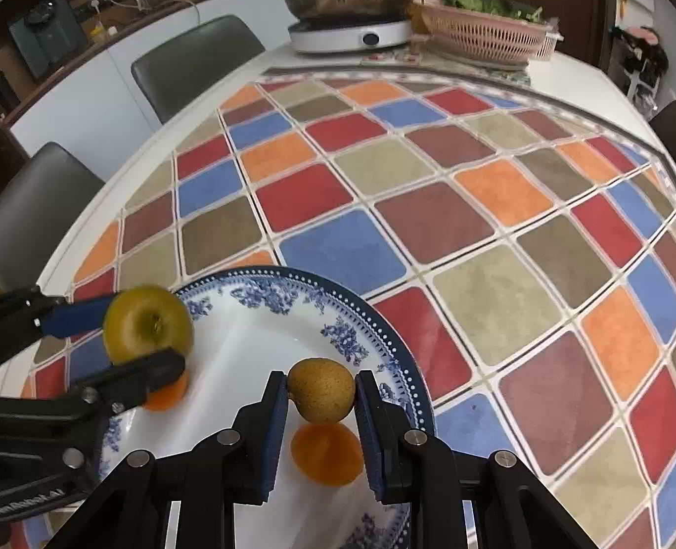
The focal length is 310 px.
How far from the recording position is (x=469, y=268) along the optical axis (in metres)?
0.18

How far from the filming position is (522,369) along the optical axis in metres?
0.14

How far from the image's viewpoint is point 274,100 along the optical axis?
1.224ft

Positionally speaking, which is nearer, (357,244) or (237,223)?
(357,244)

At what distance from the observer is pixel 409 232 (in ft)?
0.68

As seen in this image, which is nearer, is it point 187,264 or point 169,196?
point 187,264

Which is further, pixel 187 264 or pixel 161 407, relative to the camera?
pixel 187 264

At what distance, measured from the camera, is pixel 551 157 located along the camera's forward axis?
0.24 metres

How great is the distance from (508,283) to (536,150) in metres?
0.18

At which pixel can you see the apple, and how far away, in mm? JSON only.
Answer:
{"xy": [148, 327], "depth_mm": 119}

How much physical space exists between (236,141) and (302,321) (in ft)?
0.84

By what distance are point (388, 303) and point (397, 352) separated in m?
0.04

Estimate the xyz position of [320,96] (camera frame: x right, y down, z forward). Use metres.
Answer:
(-0.020, -0.236, 0.355)

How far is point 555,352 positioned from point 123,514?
20.8 centimetres

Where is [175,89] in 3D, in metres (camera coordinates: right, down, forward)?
(-0.367, -0.445, 0.544)

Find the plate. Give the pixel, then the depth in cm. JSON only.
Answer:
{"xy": [246, 324], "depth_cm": 17.9}

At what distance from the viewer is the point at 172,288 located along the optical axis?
0.699 ft

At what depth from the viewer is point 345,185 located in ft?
0.80

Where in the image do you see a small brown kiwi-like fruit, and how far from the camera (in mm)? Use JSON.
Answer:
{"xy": [321, 389], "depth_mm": 102}

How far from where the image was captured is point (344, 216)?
22.3 centimetres
